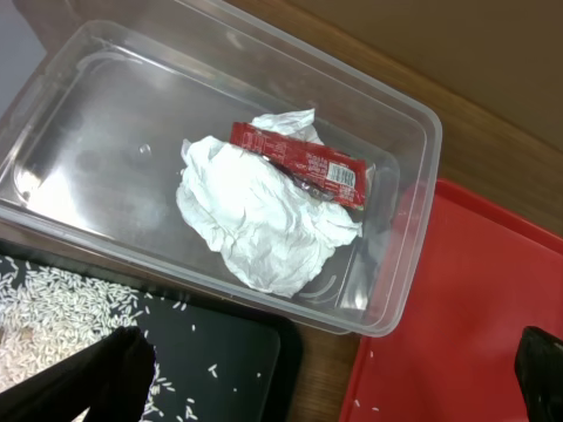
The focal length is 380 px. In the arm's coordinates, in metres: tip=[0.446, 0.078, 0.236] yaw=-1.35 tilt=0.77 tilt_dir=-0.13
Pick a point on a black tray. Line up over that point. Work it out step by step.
Black tray: pixel (244, 339)
Where the gripper would land: (239, 321)
Gap right in the image ≈ 0.005 m
Gap up in the image ≈ -0.013 m
Image right, in the arm's axes = (cos(yaw), sin(yaw)) = (cos(-1.35), sin(-1.35)) = (0.219, -0.976)
Image up, in the arm's axes = (-sin(yaw), cos(yaw)) = (0.976, 0.219)
Move = gap right * image right + gap up * image up = 0.005 * (0.219, -0.976) + (-0.013) * (0.976, 0.219) = (-0.012, -0.008) m
Goal = tip + move = (0.446, 0.078) + (-0.012, -0.008) = (0.434, 0.070) m
Length of the move = sqrt((-0.012)^2 + (-0.008)^2) = 0.014 m
Already lined up (within 0.02 m)? 0.014 < 0.02, so yes
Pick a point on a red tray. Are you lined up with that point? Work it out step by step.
Red tray: pixel (507, 279)
Where the gripper would land: (239, 321)
Gap right in the image ≈ 0.287 m
Gap up in the image ≈ 0.046 m
Image right, in the arm's axes = (cos(yaw), sin(yaw)) = (cos(-1.35), sin(-1.35)) = (0.219, -0.976)
Image up, in the arm's axes = (-sin(yaw), cos(yaw)) = (0.976, 0.219)
Move = gap right * image right + gap up * image up = 0.287 * (0.219, -0.976) + 0.046 * (0.976, 0.219) = (0.108, -0.270) m
Goal = tip + move = (0.446, 0.078) + (0.108, -0.270) = (0.554, -0.192) m
Length of the move = sqrt(0.108^2 + (-0.270)^2) = 0.291 m
Lined up (within 0.02 m)? 0.291 >= 0.02, so no
